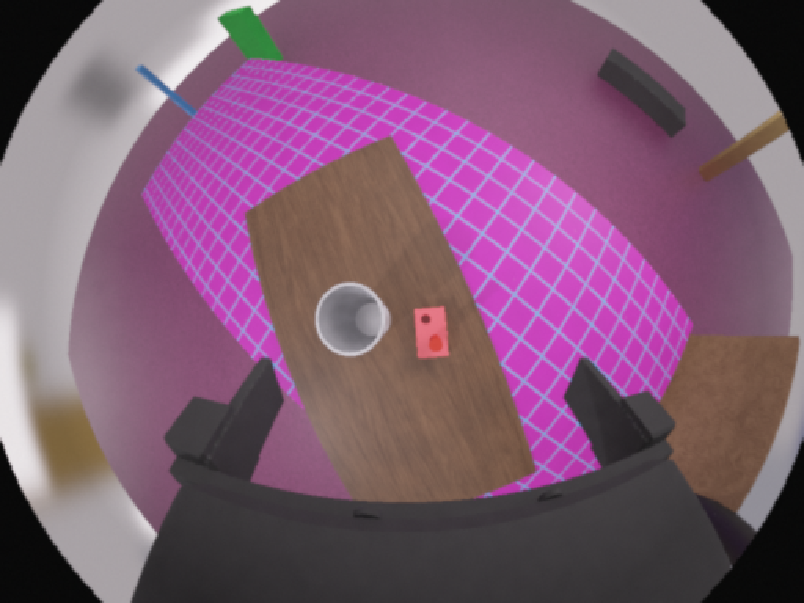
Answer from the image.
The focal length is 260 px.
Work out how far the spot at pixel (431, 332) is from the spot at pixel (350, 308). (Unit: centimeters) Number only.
11.1

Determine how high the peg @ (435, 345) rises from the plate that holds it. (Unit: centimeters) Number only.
6.6

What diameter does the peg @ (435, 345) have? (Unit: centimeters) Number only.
1.5

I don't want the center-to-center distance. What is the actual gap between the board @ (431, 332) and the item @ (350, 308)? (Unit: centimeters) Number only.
3.4

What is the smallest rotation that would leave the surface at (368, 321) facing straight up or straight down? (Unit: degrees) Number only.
0

